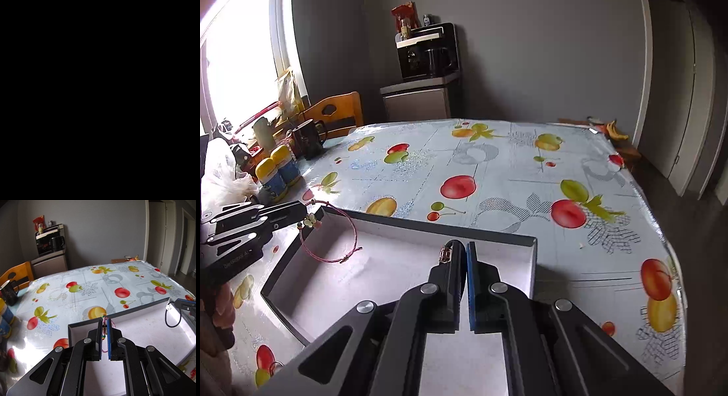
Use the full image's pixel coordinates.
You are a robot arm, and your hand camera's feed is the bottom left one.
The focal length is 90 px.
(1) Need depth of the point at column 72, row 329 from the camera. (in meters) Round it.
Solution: 0.20 meters, roughly.
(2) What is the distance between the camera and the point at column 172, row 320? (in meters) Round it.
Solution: The camera is 0.20 meters from the point at column 172, row 320.
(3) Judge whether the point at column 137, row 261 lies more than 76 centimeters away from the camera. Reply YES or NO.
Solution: NO
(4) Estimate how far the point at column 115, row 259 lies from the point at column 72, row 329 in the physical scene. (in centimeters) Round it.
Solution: It's about 141 centimeters.
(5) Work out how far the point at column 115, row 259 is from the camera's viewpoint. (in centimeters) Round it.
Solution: About 138 centimeters.
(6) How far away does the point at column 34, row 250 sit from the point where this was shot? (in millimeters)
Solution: Somewhere near 951 millimeters.
